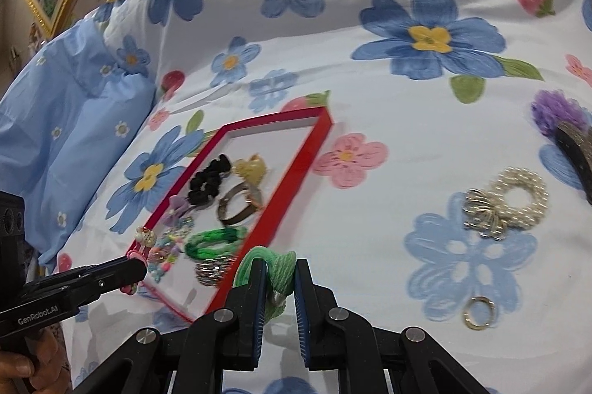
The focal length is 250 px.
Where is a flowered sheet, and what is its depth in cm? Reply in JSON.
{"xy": [428, 32], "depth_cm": 30.8}
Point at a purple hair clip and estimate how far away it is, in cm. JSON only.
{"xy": [179, 205], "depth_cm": 33.0}
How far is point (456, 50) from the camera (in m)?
0.277
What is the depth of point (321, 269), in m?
0.197
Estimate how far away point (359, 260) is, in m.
0.187
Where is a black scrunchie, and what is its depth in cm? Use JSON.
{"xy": [204, 186], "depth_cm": 35.6}
